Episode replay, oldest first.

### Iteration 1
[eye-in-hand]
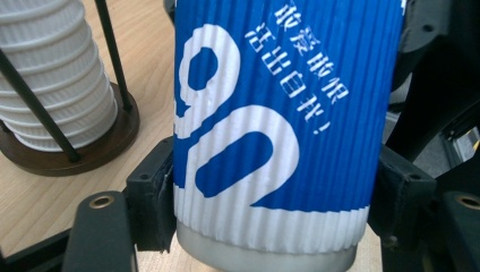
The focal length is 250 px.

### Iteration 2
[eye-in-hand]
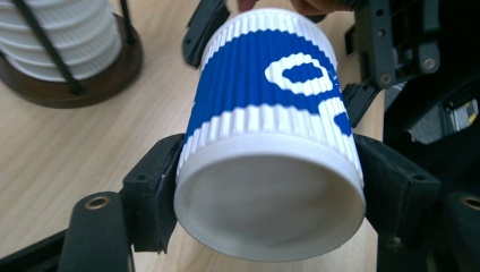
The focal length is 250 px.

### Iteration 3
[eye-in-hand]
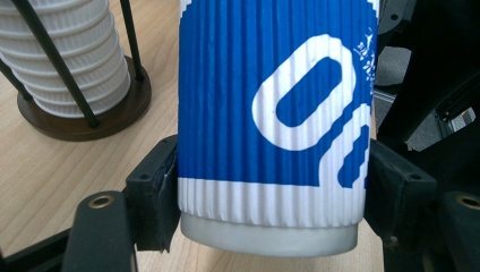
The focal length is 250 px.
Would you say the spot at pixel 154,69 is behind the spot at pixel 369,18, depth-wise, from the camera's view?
yes
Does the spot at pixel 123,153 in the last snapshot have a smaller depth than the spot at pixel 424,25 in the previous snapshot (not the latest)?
no
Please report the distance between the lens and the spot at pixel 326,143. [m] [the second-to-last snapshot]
~0.063 m
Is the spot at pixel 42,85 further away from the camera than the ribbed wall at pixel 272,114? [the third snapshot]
yes
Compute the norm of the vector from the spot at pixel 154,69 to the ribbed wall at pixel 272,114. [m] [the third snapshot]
~0.242 m
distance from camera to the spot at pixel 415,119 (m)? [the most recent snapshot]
~0.422 m
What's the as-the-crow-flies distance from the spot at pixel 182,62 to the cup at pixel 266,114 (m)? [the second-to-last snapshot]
~0.188 m
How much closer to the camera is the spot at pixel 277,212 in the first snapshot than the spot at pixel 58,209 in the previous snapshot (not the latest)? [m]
0.097 m
